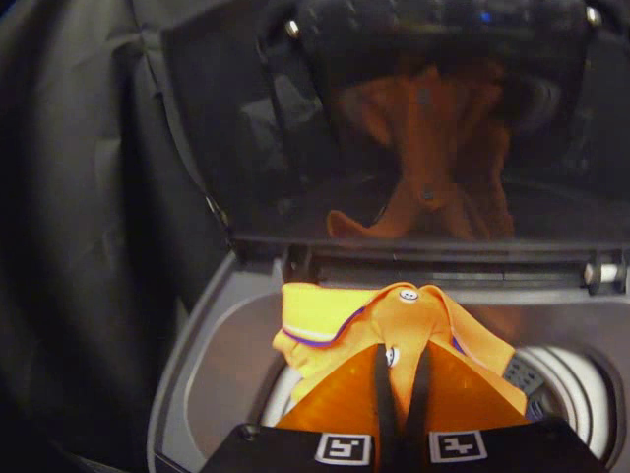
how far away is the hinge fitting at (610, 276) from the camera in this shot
Close to 18.5 centimeters.

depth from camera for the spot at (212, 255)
It's roughly 83.7 centimeters from the lens.

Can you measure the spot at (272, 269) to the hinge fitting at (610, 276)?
32.5 centimeters or so.

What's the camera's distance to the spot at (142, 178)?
Its depth is about 62.7 centimeters.

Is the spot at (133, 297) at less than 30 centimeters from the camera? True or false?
False.

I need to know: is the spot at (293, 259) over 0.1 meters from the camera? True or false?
True.

